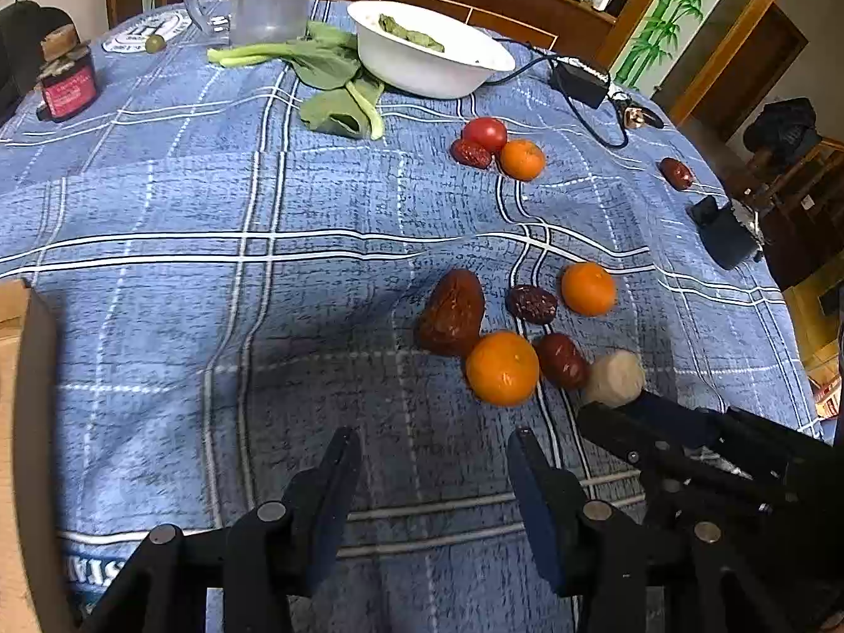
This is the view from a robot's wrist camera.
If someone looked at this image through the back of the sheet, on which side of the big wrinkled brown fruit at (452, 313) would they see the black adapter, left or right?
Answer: left
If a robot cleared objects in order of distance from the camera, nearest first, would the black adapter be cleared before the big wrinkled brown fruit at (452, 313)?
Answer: no
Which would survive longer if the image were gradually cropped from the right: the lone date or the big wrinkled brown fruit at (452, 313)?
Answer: the big wrinkled brown fruit
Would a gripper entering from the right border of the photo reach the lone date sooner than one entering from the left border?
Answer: yes
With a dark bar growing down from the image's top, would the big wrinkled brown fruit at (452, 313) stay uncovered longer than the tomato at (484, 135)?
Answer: yes
